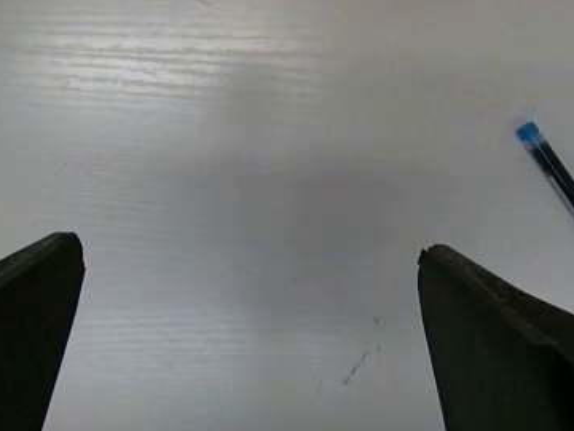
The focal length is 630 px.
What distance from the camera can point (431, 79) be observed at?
1.002 feet

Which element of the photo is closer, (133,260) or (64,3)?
(64,3)

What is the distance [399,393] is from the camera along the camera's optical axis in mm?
338

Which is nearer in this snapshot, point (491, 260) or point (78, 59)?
point (78, 59)

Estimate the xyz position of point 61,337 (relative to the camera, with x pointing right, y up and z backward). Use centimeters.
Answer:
(-5.0, -2.7, -14.0)

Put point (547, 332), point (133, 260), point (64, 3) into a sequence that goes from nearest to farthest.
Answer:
point (547, 332)
point (64, 3)
point (133, 260)

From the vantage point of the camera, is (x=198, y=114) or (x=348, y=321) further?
(x=348, y=321)

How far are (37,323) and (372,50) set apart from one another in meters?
0.222

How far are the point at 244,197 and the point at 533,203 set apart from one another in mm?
147

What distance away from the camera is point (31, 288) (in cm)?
12.2

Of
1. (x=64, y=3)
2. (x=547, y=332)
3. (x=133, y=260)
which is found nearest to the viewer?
(x=547, y=332)

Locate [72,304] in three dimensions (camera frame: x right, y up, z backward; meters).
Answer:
(-0.051, -0.021, -0.147)

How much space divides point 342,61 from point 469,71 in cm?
6.3

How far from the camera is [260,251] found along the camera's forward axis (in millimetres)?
317

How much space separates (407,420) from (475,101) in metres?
0.172

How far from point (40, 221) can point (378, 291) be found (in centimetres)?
17.3

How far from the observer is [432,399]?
34.1 centimetres

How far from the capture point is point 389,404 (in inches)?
13.36

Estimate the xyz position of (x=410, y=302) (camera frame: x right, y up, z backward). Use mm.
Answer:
(64, -45, -328)

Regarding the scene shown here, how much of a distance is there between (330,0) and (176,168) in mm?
110

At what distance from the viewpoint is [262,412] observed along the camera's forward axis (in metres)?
0.335

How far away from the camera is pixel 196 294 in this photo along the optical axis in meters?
0.320

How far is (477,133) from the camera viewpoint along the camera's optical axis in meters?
0.312
